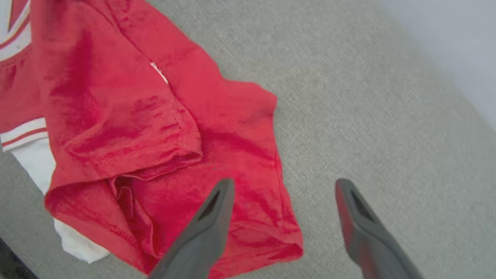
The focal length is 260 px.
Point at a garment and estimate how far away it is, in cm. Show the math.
Position in the image: (146, 132)
Edge pixels: (48, 141), (272, 117)
Apparent span = √((272 - 48)² + (141 - 117)²) = 225 px
Physical span ≈ 18.3 cm
Distance from the camera = focal length · physical span / apparent span = 260 · 18.3 / 225 = 21.1 cm
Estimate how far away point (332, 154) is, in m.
0.272
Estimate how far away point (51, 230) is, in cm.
21.5
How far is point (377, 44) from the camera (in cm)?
33.0
